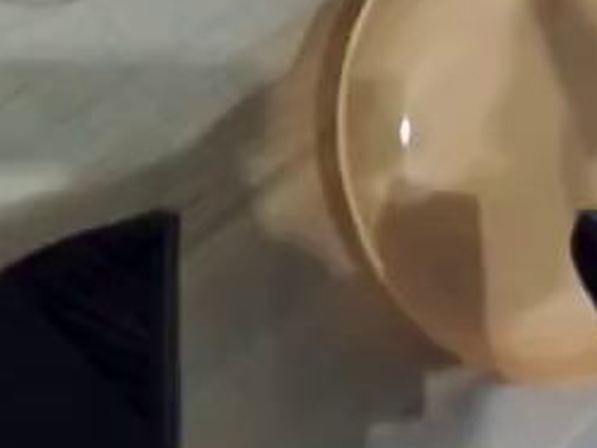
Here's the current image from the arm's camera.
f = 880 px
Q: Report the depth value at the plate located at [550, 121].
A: 34.9cm
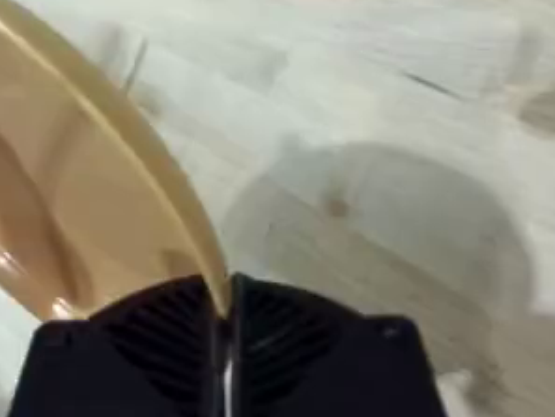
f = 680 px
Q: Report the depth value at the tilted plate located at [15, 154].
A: 21.5cm
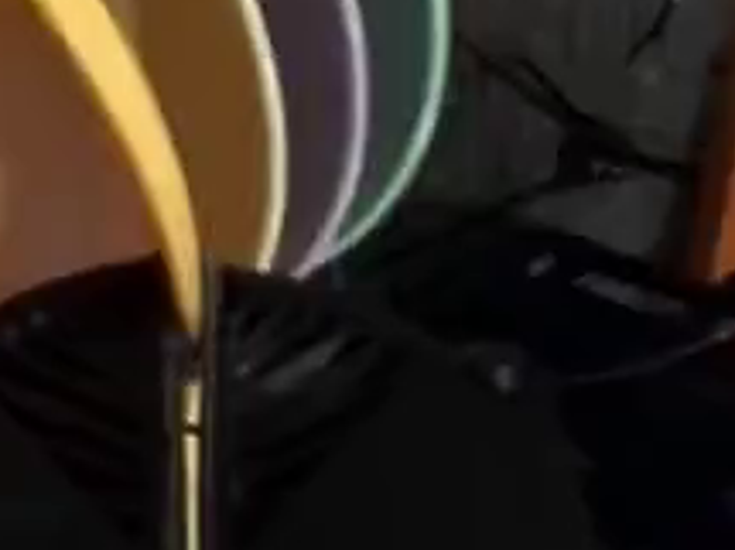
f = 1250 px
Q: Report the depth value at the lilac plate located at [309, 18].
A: 23.0cm
